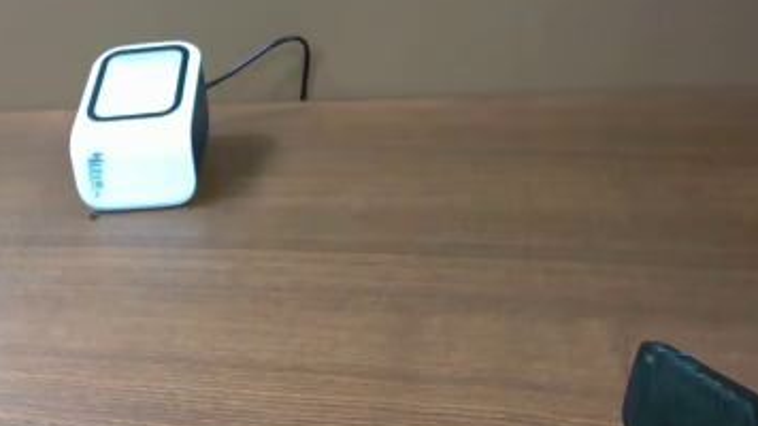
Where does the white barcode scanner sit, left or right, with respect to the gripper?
left

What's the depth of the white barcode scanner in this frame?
48.4cm

